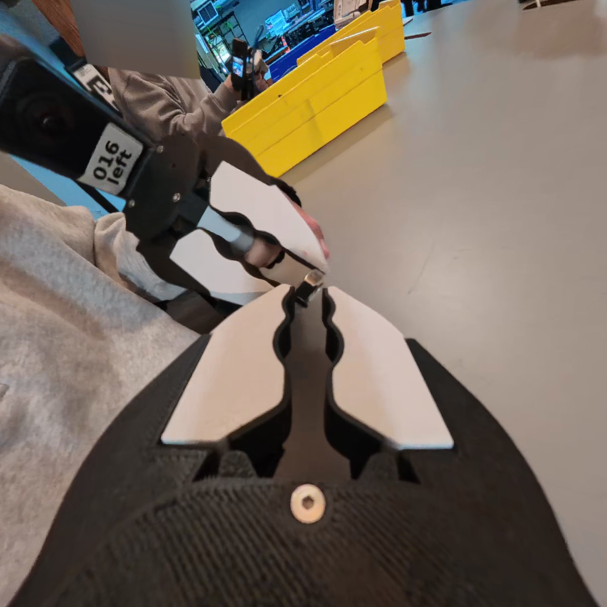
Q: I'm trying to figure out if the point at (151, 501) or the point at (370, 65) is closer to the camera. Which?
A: The point at (151, 501).
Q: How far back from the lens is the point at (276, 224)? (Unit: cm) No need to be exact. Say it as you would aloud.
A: Fifteen centimetres.
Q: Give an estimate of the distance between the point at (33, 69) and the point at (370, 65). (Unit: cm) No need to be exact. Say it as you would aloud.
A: Fifty centimetres.
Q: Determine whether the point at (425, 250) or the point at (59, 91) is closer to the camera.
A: The point at (59, 91).
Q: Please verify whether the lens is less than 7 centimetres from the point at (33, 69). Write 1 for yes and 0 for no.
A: 0
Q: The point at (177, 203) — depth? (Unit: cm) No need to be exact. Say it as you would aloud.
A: Eighteen centimetres.
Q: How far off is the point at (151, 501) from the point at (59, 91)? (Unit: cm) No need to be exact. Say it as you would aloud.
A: Eighteen centimetres.
